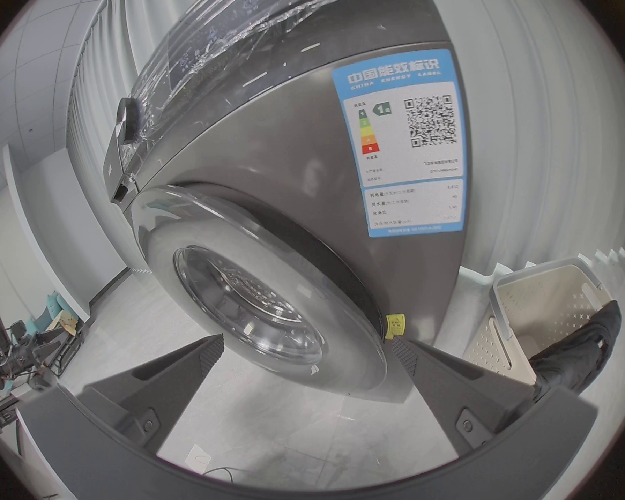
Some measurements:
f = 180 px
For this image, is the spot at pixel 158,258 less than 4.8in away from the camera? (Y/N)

N.

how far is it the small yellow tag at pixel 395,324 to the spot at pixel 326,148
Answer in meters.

0.180

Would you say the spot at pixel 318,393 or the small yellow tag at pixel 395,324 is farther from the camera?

spot at pixel 318,393

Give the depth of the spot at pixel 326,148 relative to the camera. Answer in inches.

4.0

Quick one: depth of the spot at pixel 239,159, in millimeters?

122

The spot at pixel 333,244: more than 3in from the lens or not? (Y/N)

Y.

